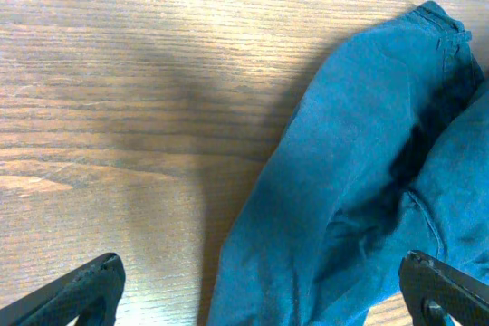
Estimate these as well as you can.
1. Is the garment located at <331, 266> beyond where the jaws end up after a 32 millimetres advance along their pointing direction? True or false?
true
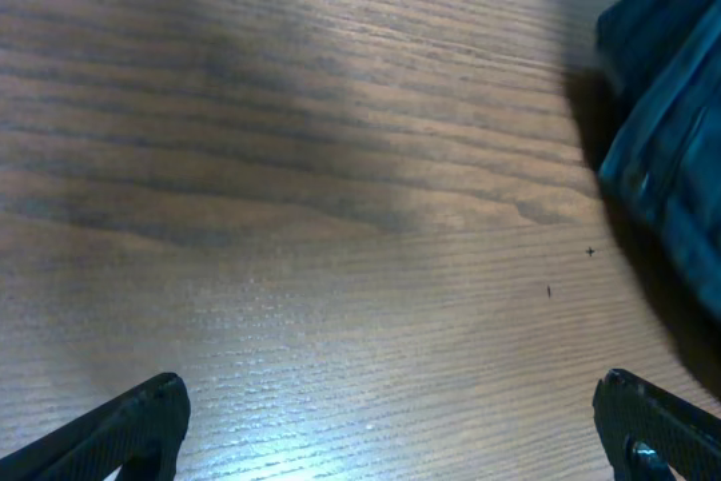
2. Is the garment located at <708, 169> beyond where the jaws end up after a 200 millimetres advance along their pointing direction? True or false?
false
